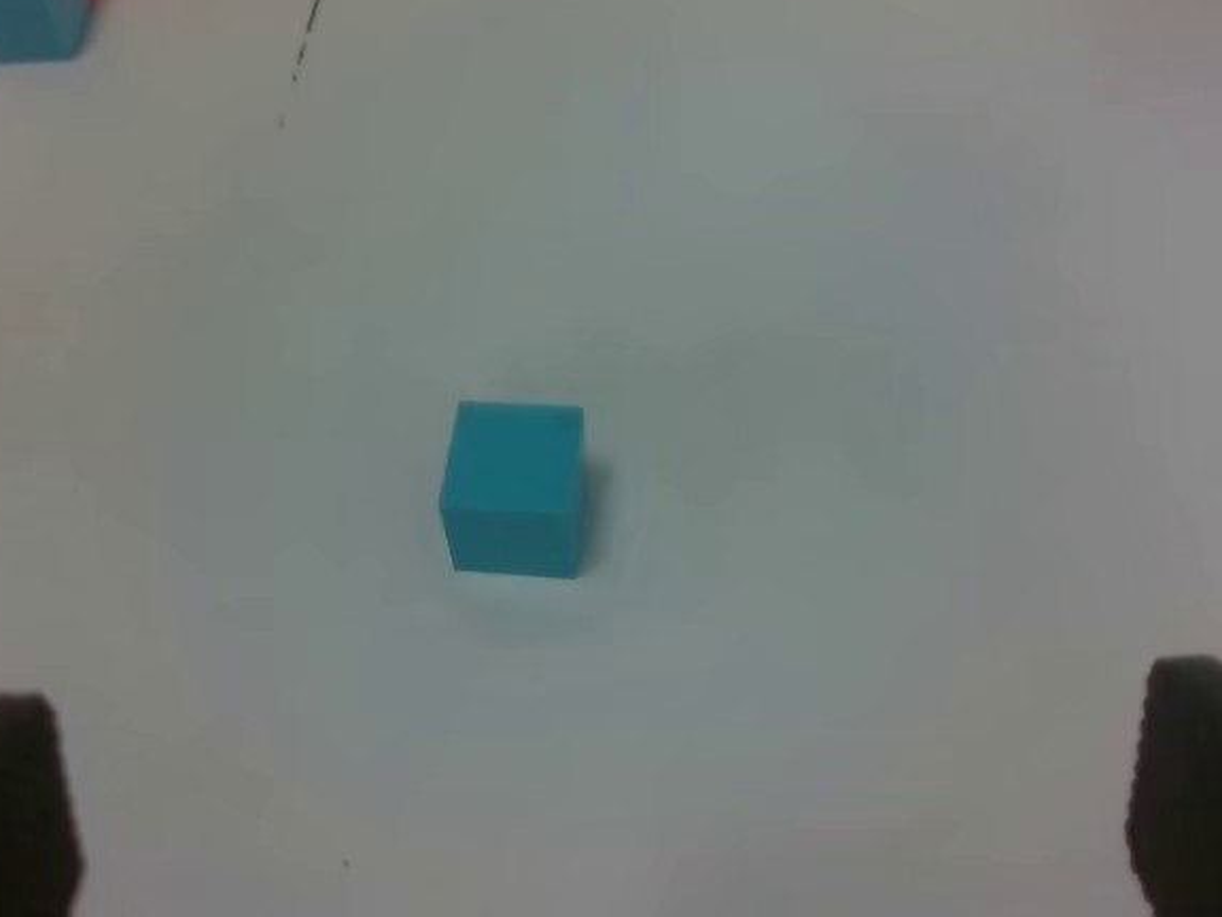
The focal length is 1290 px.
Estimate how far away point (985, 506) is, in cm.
42.3
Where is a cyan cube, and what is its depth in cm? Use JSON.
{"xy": [514, 461], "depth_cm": 39.1}
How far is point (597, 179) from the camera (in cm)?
52.8
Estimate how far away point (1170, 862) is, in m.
0.113
